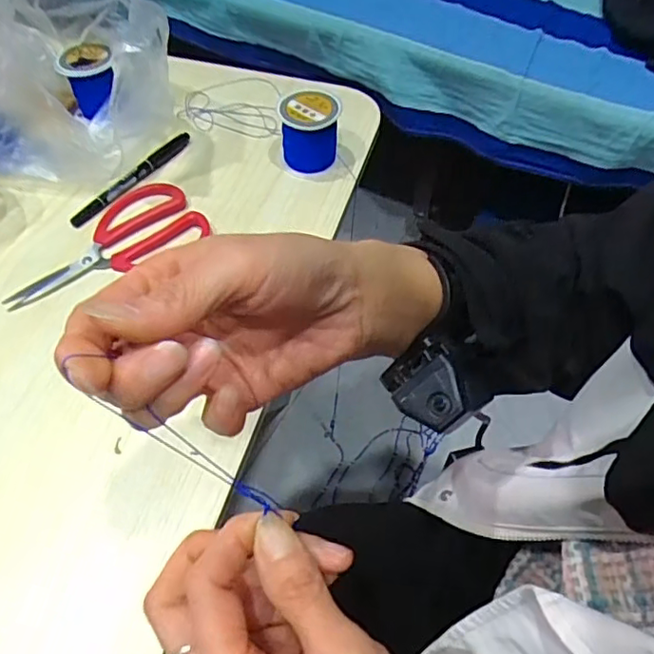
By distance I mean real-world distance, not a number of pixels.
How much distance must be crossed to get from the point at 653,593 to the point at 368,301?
19.6cm

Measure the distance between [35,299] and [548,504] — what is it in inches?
15.25

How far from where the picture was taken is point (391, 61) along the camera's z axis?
77.8cm

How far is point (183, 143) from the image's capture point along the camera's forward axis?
0.561 metres

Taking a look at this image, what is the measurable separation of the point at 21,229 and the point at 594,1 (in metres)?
0.792

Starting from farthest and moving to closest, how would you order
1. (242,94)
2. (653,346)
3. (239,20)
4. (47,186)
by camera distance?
(239,20) → (242,94) → (47,186) → (653,346)

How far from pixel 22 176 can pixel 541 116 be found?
0.584 metres

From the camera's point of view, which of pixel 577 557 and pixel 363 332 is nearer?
pixel 363 332

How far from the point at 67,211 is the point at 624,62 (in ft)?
2.151

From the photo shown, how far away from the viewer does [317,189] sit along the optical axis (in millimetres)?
539

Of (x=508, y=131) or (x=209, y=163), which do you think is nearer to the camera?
(x=209, y=163)

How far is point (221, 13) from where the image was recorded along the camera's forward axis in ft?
2.896

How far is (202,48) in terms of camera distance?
38.42 inches

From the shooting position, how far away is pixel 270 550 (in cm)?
21.8

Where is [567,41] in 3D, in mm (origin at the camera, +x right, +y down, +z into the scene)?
(298, -354, 736)

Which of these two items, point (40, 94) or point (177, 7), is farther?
point (177, 7)

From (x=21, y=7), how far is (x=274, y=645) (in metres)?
0.580

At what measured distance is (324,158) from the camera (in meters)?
0.527

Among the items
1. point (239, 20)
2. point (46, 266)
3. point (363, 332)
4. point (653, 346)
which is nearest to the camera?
point (363, 332)

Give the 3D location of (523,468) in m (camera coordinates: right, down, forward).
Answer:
(0.120, 0.086, 0.362)

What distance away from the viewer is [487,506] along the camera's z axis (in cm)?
37.4

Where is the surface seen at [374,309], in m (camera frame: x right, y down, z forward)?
(0.020, -0.008, 0.255)

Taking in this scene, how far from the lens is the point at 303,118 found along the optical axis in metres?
0.512
